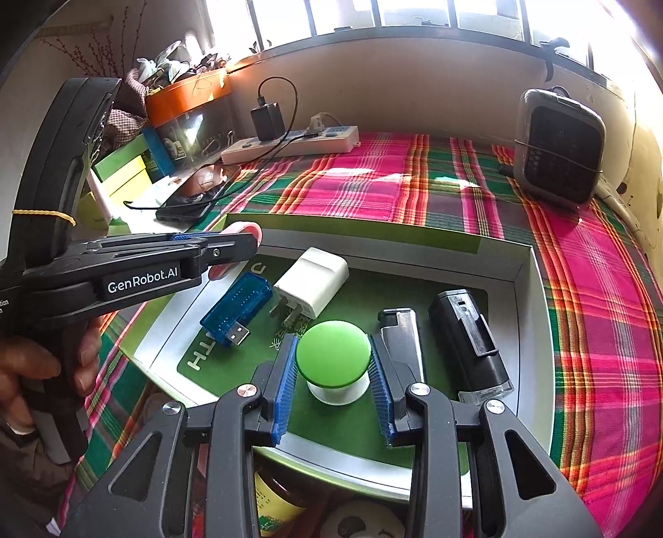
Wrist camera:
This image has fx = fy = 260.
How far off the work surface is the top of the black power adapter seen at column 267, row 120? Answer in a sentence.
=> Its top is 9.1 cm up.
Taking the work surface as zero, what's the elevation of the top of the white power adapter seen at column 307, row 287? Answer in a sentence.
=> Its top is 2.1 cm up.
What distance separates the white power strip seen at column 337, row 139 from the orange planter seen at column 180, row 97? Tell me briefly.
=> Estimated: 37.4 cm.
